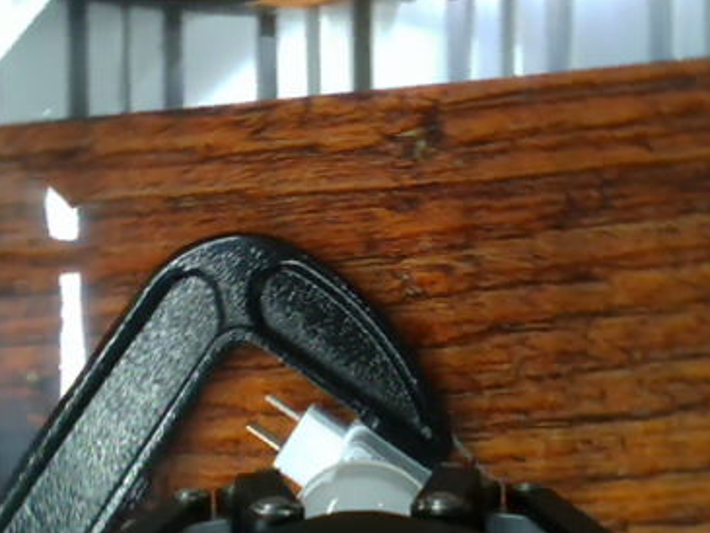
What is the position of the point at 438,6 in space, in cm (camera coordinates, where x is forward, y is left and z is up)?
(35.6, -3.4, 10.6)

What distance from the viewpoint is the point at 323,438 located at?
1.135 feet

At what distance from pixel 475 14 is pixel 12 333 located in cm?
23.4

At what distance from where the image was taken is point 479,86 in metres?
0.352

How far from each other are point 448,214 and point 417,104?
0.047 metres

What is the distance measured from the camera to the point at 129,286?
37.0cm

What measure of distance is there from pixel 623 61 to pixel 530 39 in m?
0.038

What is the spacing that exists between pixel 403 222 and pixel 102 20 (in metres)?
0.152

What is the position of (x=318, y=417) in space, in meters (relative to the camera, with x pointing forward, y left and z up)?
(0.348, 0.014, -0.059)

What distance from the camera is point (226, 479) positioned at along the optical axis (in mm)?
368

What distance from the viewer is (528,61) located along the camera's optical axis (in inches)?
13.89

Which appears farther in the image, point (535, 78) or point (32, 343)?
point (32, 343)

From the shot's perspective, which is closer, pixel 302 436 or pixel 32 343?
pixel 302 436

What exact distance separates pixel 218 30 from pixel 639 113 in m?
0.175

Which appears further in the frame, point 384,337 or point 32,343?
point 32,343

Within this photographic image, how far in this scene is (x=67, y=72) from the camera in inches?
14.60

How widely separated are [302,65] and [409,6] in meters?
0.050

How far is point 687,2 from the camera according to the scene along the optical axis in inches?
13.63

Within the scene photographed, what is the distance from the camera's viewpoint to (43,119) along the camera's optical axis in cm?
37.2

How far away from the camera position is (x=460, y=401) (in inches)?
14.10

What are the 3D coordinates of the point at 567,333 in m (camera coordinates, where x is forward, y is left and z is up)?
(0.353, -0.085, -0.027)
